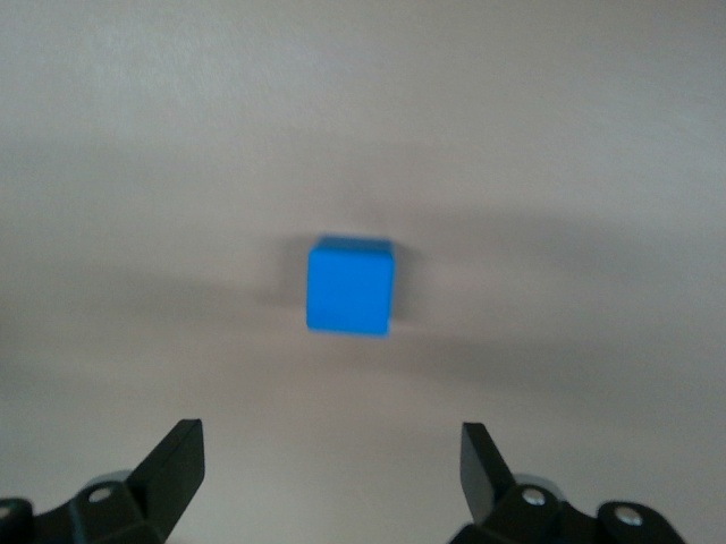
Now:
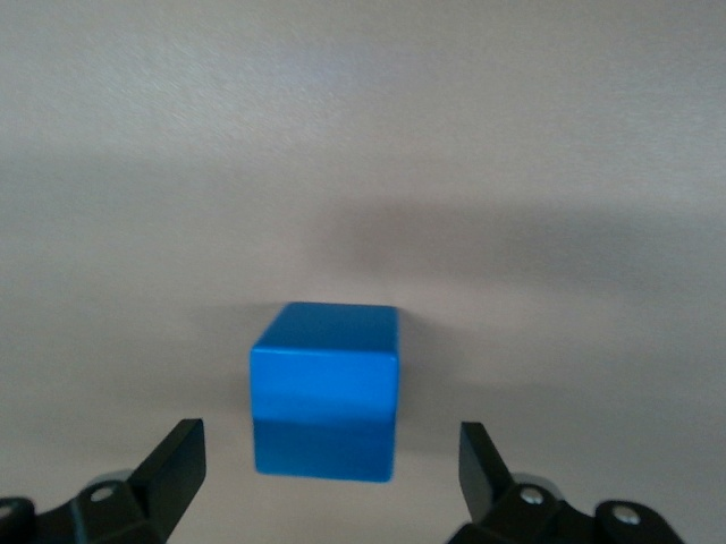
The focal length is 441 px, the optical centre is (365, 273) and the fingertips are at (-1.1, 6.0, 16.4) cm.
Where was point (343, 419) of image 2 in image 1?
[360, 300]
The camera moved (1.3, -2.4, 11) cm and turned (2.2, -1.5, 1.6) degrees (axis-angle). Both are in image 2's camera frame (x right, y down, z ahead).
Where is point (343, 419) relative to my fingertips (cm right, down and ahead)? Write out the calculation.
Match in image 1: (360, 300)
Lens distortion: small
Without the rotation = (360, 300) rotated by (-2.2, 1.5, -1.6) degrees = (373, 317)
Parallax in y = 317 - 419 = -102 px
Pixels from centre = 317 - 273 = 44 px
Depth = (focal length · move down - pixels from centre · move ahead) / parallax = (441 · (-2.4) - 44 · 11) / (-102) = (-1058.4 - 484) / (-102) = -1542.4 / (-102) = 15.1 cm
Right of the camera = (x - centre x) · depth / focal length = (343 - 365) · 15.1 / 441 = -0.8 cm
Down from the camera = (y - centre y) · depth / focal length = (419 - 273) · 15.1 / 441 = 5.0 cm
From the fingertips = (right, down, depth) - fingertips = (-0.8, 5.0, 15.1) - (-1.1, 6.0, 16.4) = (0.3, -1.0, -1.3) cm
Would the fingertips close on that exact spot? maybe
